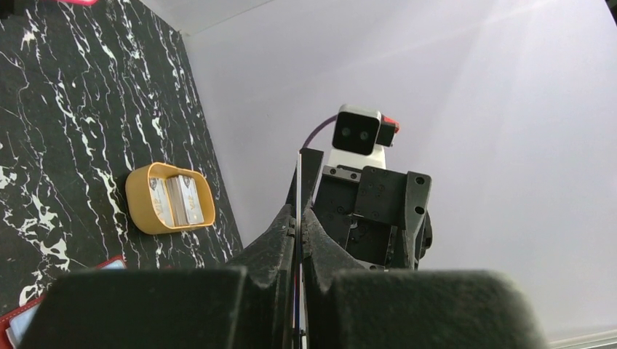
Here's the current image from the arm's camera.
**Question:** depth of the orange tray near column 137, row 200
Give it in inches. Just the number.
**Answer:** 16.8

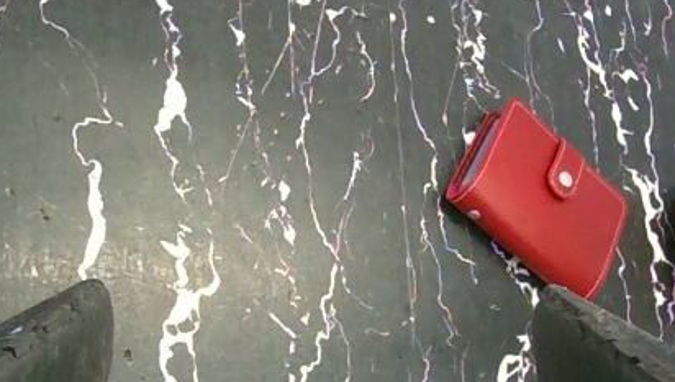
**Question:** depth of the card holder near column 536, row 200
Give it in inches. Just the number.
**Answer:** 15.8

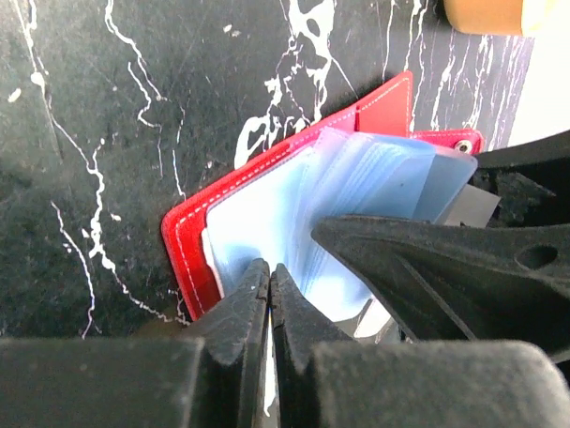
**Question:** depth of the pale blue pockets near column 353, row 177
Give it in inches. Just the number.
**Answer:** 6.1

